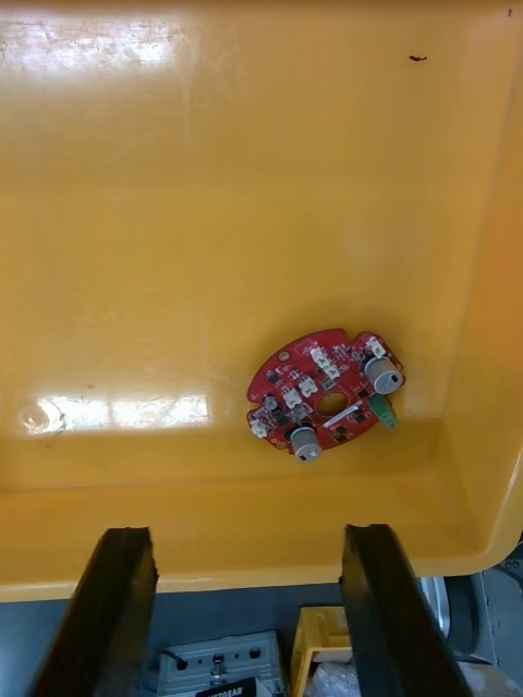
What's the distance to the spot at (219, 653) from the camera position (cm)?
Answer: approximately 169.9 centimetres
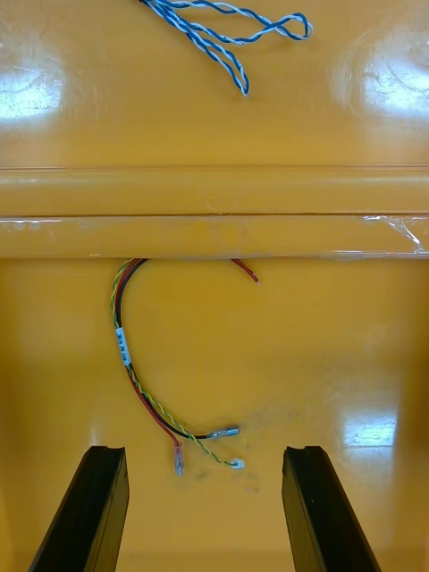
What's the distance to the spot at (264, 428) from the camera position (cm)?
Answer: approximately 22.6 centimetres
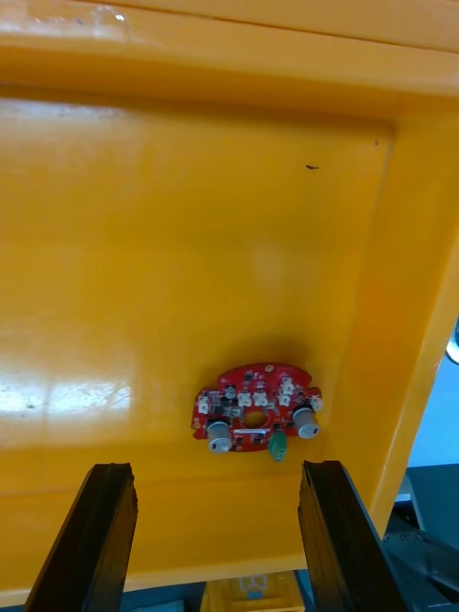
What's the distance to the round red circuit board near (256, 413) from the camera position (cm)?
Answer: approximately 27.1 centimetres
